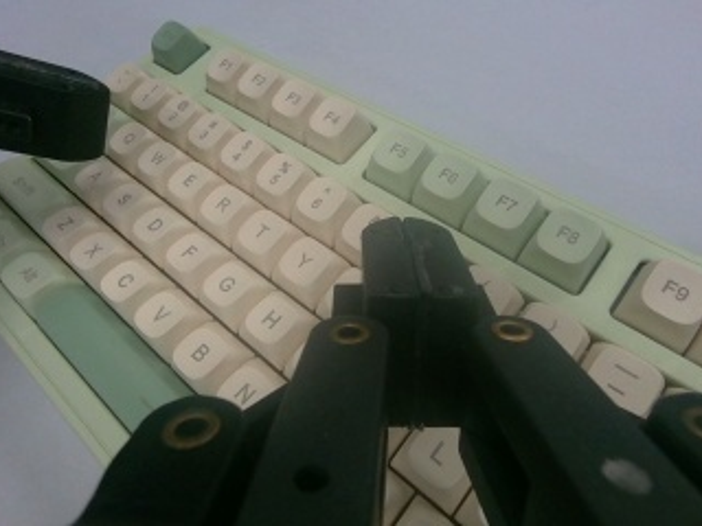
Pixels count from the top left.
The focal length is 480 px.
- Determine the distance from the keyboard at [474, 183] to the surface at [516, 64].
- approximately 11.7 cm
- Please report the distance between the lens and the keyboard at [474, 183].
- approximately 13.7 cm
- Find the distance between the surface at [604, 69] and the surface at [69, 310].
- approximately 23.4 cm
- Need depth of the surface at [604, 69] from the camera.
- approximately 21.0 cm
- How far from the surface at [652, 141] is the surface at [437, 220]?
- approximately 10.9 cm
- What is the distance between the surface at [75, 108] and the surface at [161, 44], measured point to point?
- approximately 8.0 cm
